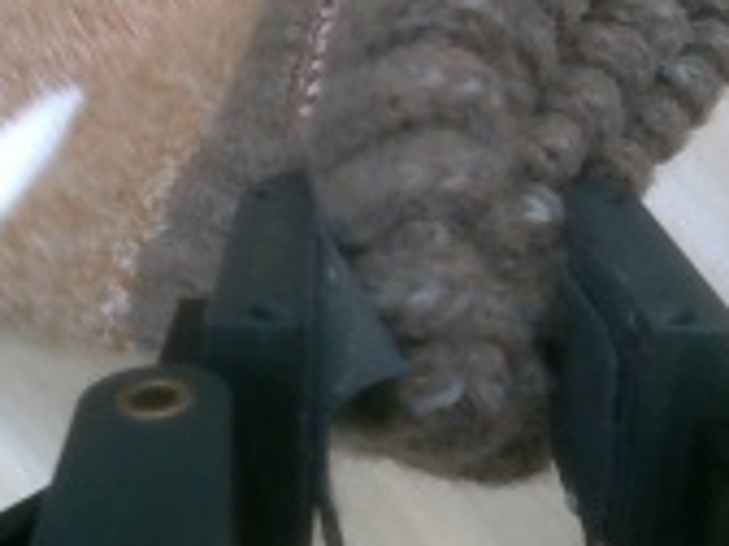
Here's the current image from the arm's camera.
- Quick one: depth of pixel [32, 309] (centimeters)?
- 20.5 cm
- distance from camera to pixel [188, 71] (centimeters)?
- 21.7 cm
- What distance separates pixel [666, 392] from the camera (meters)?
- 0.076 m
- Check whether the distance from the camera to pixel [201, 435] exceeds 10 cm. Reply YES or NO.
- NO
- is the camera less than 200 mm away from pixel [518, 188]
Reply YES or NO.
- YES
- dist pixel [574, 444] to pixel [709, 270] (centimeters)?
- 13.2 cm
